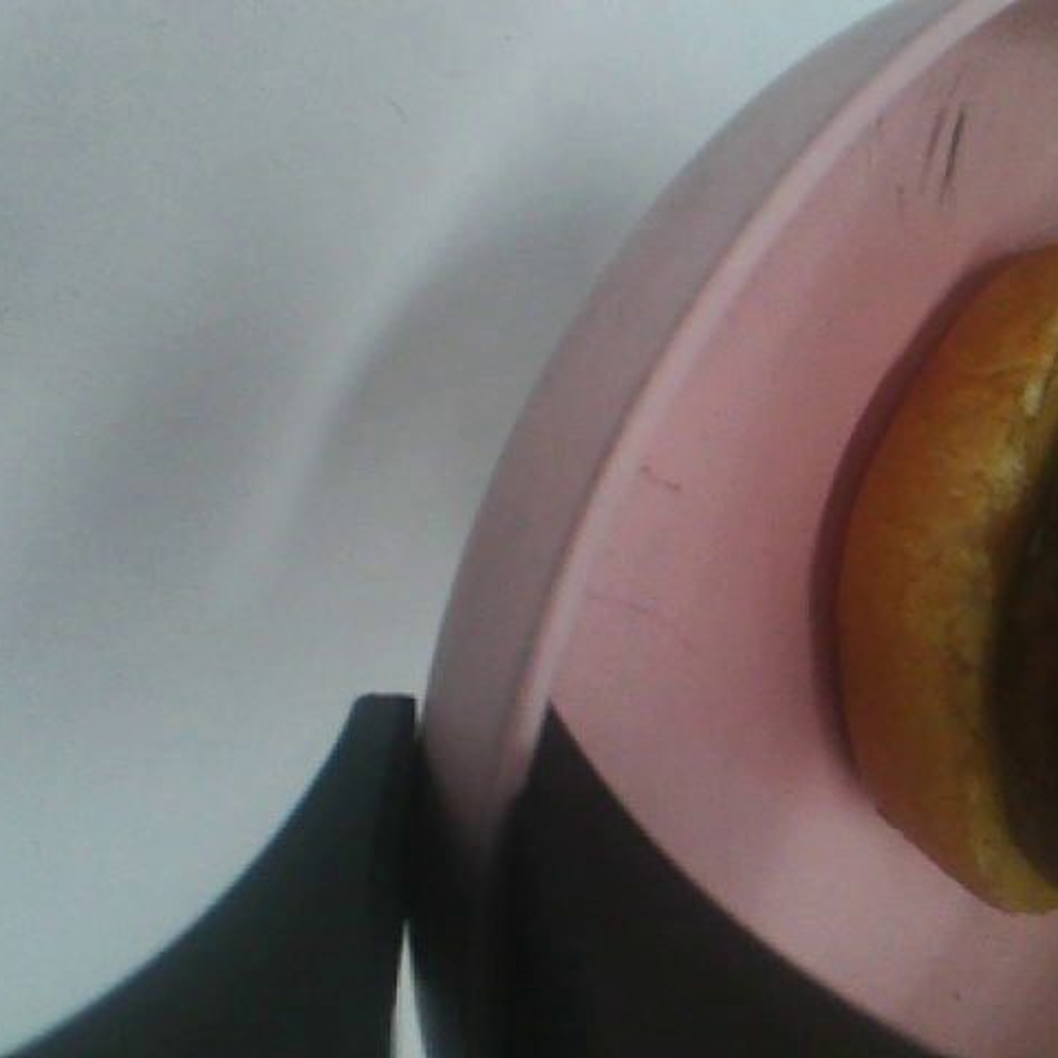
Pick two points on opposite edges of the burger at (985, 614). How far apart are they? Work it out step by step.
Physical span ~ 8.3 cm
Edge pixels: (945, 871), (1044, 248)
Apparent span = sqrt((1044 - 945)**2 + (871 - 248)**2) = 631 px
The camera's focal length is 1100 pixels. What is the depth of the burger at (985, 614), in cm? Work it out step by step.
Distance = focal length * physical span / apparent span = 1100 * 8.3 / 631 = 14.5 cm
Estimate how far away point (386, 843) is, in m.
0.09
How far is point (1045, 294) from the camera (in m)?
0.14
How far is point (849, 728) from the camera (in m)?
0.15
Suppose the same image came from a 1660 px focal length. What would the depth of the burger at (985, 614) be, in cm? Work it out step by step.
Distance = focal length * physical span / apparent span = 1660 * 8.3 / 631 = 21.8 cm
